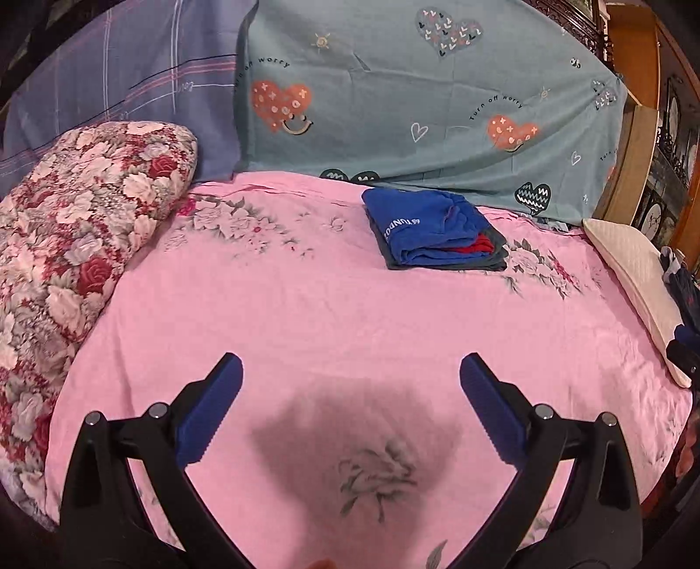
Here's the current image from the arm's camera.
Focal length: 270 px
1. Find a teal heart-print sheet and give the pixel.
<416, 108>
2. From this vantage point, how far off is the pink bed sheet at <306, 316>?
33.4cm
